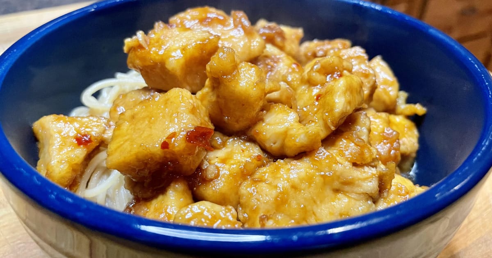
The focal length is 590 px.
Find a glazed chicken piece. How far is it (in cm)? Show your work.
Location: (317, 182)
Edge pixels: (239, 215), (394, 166)
Apparent size = √((394 - 239)² + (215 - 166)²) = 163 px
True size ≈ 4.8 cm
Depth = focal length × true size / apparent size = 590 × 4.8 / 163 = 17.4 cm
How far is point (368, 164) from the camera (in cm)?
18.2
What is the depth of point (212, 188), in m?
0.176
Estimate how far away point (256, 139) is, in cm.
18.8
